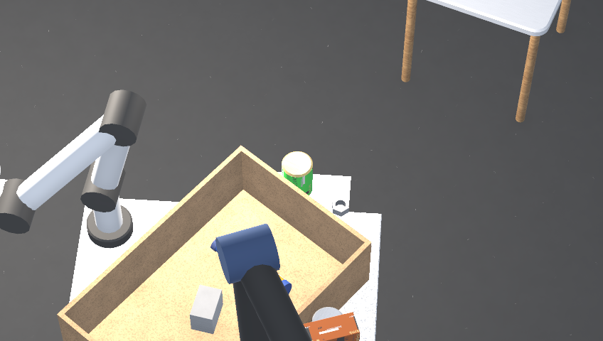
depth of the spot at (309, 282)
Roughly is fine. Approximately 4.1 m
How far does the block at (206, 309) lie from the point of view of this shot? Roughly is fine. Approximately 4.0 m
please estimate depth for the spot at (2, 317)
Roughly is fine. Approximately 5.0 m
